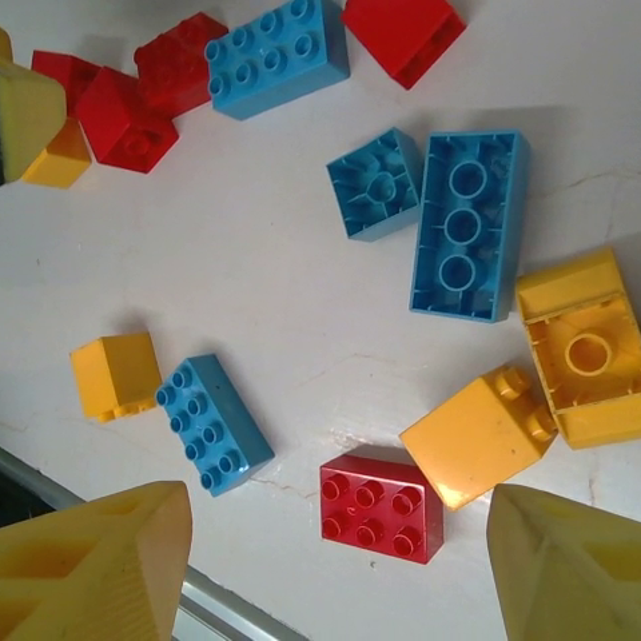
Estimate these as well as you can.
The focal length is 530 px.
In a horizontally flipped, selfie-style version of this photo, is the yellow brick near (482, 437) on the left or right?
=> left
Reading this photo right to left, which comes first, the yellow brick near (482, 437) or the blue brick near (223, 441)?
=> the yellow brick
Which direction, right or left, would a camera pan that heads away from the blue brick near (223, 441)?
=> right
